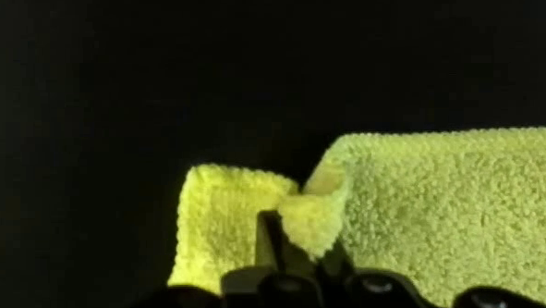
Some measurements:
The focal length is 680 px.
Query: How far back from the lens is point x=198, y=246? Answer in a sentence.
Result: From where the picture was taken, point x=198, y=246 is about 176mm away.
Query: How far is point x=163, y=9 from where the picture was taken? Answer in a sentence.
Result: The depth of point x=163, y=9 is 162mm.
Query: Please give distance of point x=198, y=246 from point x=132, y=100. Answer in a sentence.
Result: Going straight from point x=198, y=246 to point x=132, y=100 covers 42mm.
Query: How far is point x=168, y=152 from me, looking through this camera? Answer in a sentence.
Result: Along the camera's viewing axis, point x=168, y=152 is 174mm out.
